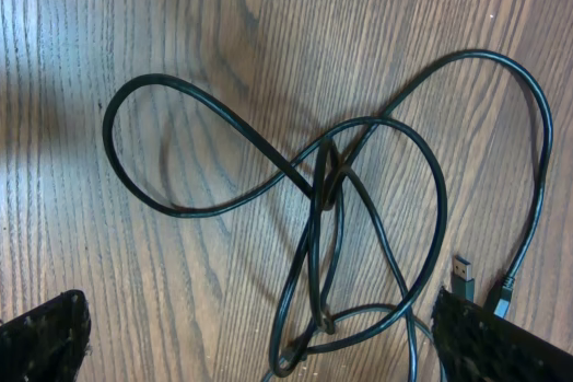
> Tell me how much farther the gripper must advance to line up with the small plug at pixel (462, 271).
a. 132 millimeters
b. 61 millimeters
a.
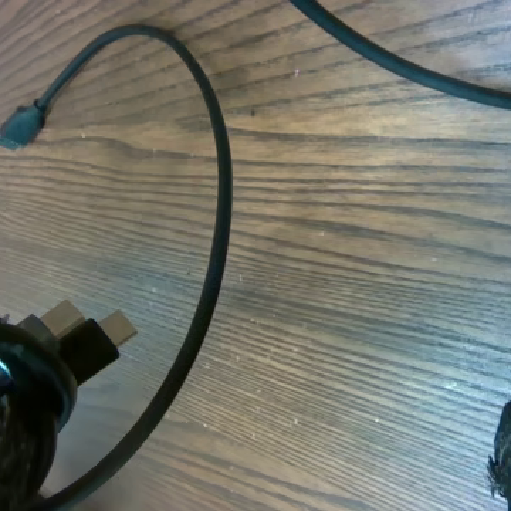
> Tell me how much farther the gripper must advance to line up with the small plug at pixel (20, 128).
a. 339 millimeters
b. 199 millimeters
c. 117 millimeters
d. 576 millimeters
b.
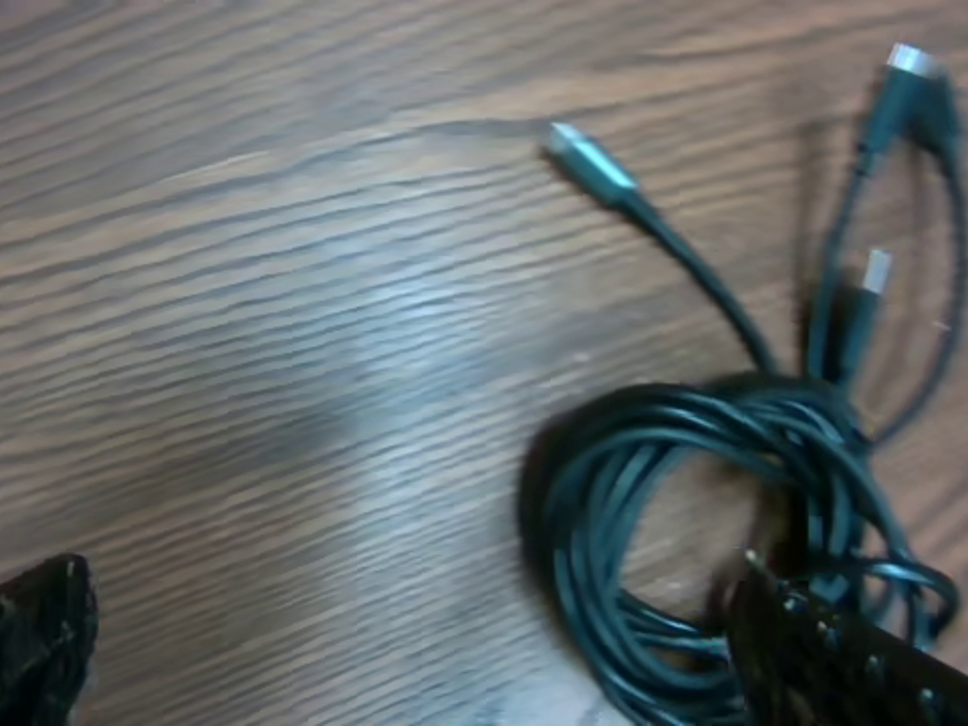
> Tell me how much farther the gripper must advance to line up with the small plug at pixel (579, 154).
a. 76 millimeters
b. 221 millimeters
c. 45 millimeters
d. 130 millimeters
d.
